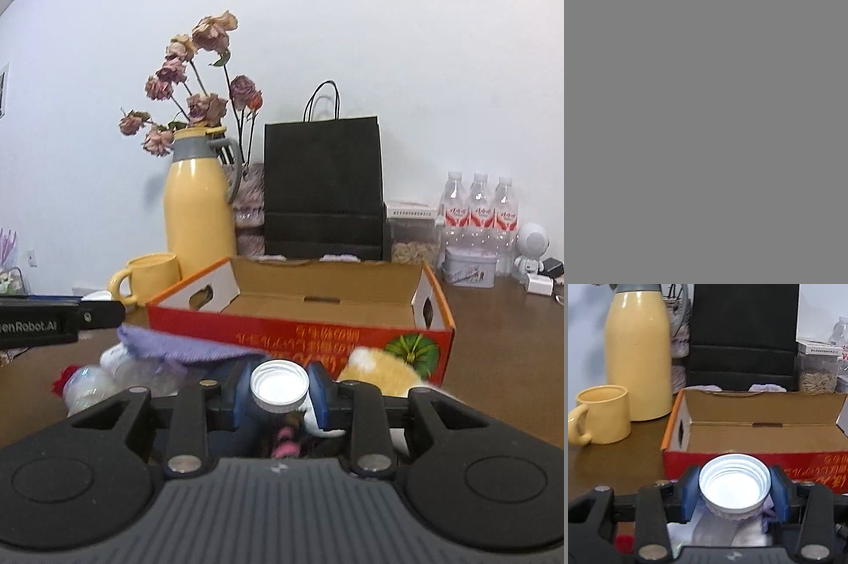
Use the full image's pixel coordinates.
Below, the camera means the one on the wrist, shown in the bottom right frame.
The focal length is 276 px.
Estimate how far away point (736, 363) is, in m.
0.662
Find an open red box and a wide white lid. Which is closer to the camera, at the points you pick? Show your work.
Open red box: pixel (787, 458), depth ≈ 29.8 cm
Wide white lid: pixel (735, 486), depth ≈ 13.6 cm
Compare the depths: 13.6 < 29.8
Answer: wide white lid
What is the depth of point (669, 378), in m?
0.555
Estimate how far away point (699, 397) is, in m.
0.498
